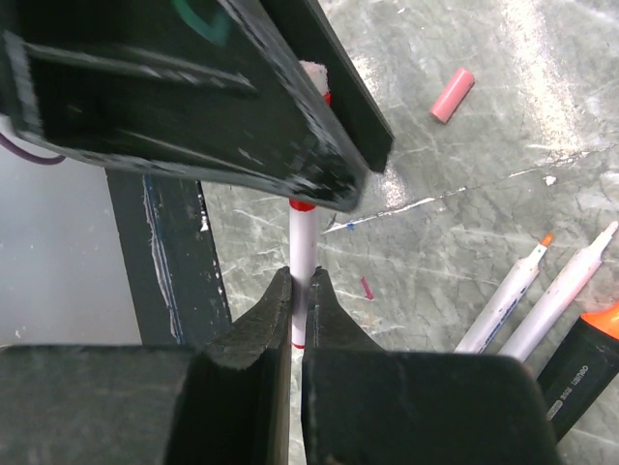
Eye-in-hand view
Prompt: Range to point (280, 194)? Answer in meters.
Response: 0.098

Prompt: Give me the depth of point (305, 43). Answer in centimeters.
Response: 10.9

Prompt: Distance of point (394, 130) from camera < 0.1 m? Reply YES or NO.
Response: NO.

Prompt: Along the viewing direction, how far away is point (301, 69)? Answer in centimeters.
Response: 8.5

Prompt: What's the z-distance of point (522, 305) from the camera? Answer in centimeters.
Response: 22.0

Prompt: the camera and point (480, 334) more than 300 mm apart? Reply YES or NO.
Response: NO.

